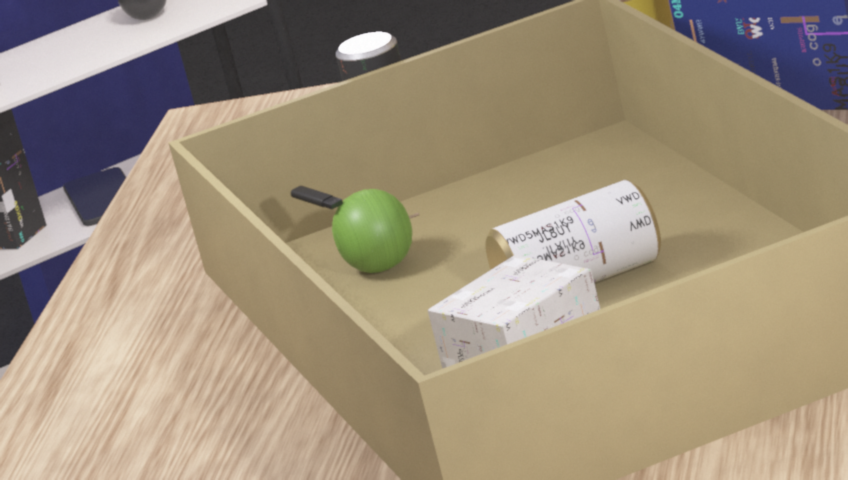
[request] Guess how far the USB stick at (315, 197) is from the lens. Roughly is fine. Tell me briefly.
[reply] Maybe 2.5 m.
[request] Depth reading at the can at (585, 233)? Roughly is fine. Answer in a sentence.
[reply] Its depth is about 2.3 m.
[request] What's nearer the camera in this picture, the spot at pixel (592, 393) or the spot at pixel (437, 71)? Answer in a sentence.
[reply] That would be the spot at pixel (592, 393).
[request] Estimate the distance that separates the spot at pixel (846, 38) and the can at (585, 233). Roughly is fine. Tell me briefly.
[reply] Just about 0.4 m.
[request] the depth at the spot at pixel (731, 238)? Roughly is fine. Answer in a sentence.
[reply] It's 2.4 m away.
